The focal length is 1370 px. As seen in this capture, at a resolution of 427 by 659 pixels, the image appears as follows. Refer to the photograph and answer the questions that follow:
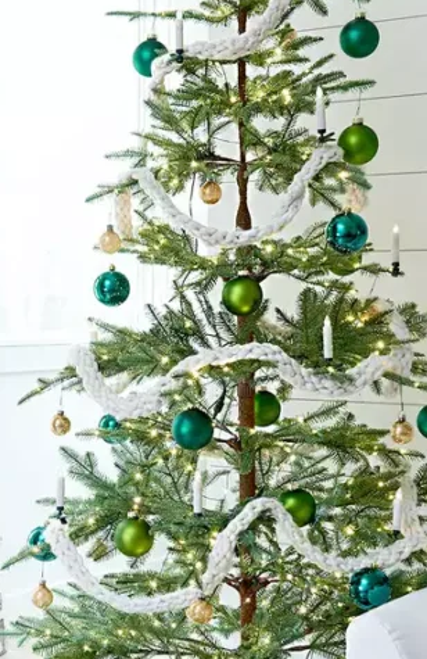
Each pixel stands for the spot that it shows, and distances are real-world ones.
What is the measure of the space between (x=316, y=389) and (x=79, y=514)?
1.74 feet

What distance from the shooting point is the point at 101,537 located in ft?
8.84

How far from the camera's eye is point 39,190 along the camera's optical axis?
15.9 ft

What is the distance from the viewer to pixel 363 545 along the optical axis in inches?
102

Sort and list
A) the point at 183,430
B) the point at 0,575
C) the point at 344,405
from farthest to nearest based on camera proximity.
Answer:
the point at 0,575 > the point at 344,405 > the point at 183,430

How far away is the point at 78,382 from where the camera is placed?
2.64 metres

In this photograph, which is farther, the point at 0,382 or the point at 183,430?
the point at 0,382

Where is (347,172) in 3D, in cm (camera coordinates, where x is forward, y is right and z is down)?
(261, 25, -30)

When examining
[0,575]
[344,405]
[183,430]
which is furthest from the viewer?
[0,575]

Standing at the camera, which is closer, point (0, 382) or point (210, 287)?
point (210, 287)

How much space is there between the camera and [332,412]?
9.08ft

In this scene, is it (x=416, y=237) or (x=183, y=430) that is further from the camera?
(x=416, y=237)

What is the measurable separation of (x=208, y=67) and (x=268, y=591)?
1.05 m

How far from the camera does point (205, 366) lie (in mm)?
2573

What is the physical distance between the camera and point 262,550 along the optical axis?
8.57 ft

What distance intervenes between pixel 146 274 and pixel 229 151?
2005 mm

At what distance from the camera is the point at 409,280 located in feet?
10.5

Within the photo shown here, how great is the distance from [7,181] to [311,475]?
236cm

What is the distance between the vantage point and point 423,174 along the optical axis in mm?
3189

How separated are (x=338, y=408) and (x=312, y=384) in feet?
0.90

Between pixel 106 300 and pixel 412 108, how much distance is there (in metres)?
1.03

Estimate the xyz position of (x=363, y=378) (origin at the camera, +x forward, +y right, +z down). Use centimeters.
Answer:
(252, 28, 9)

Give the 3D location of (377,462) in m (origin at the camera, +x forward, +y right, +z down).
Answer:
(3.12, 0.38, 0.30)
